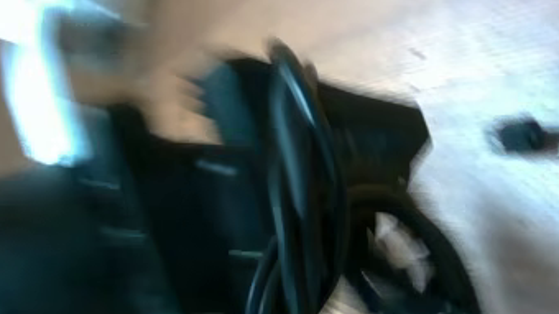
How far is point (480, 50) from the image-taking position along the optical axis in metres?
0.259

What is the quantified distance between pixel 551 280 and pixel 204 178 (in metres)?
0.157

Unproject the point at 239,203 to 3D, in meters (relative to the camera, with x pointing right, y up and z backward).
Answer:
(-0.009, -0.010, -0.119)

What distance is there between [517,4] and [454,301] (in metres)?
0.166

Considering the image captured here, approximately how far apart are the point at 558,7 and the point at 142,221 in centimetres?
20.0

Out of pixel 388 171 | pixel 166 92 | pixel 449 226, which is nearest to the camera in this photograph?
pixel 388 171

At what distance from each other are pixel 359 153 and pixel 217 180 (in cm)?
4.4

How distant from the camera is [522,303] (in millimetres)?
219

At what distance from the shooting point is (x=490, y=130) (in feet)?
0.810

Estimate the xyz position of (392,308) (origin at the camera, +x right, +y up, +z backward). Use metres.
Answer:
(0.029, -0.039, -0.138)

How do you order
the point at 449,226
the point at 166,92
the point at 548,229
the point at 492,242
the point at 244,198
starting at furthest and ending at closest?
1. the point at 166,92
2. the point at 449,226
3. the point at 492,242
4. the point at 548,229
5. the point at 244,198

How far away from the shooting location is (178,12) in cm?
71.3

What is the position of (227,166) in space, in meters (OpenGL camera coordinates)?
(-0.012, -0.002, -0.119)

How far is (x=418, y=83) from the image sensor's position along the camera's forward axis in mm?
293

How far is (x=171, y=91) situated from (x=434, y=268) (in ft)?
1.909

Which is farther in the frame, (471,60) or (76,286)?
(471,60)

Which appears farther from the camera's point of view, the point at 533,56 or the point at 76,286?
the point at 533,56

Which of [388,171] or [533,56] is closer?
[388,171]

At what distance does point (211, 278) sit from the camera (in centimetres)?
12.4

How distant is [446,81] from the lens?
0.904ft

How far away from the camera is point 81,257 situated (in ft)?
0.420

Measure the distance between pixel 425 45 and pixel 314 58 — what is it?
11.2cm

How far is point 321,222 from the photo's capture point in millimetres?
98
